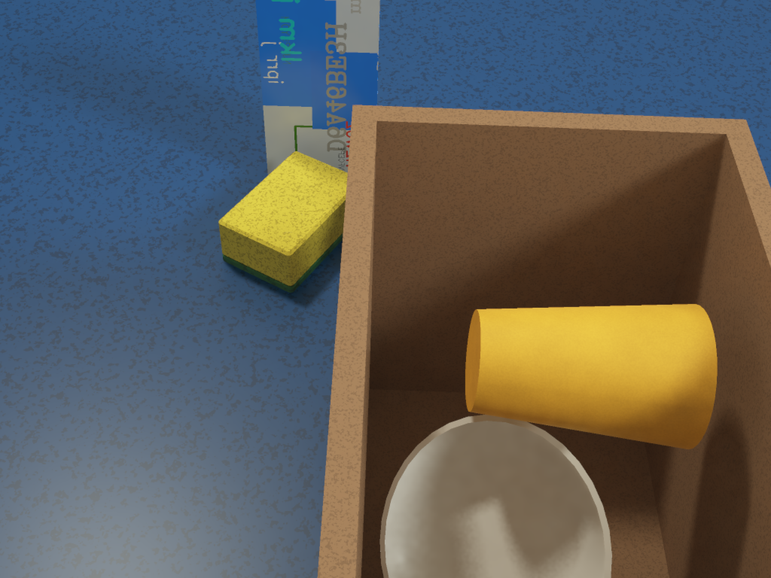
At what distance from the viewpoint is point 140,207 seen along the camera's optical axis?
0.787 m

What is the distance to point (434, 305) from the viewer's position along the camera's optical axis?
1.997ft

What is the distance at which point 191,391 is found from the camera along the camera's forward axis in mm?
666

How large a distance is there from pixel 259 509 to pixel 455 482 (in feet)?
0.491

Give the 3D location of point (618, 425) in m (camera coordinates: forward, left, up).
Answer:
(0.455, -0.103, -0.061)

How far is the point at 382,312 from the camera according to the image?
0.614 meters

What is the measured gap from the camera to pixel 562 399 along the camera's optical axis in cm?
44.9

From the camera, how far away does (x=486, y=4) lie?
3.289ft

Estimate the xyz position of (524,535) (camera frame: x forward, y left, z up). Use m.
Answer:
(0.492, -0.067, -0.118)

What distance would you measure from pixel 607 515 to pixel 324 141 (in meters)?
0.353

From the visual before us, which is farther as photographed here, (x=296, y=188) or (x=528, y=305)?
(x=296, y=188)

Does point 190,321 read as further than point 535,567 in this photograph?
Yes

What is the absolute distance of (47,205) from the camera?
0.785 meters

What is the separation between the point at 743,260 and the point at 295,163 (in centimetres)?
37.8

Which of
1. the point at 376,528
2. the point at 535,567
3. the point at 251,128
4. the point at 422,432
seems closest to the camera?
the point at 535,567

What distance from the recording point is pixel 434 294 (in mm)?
602

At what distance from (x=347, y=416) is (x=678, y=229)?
0.259m
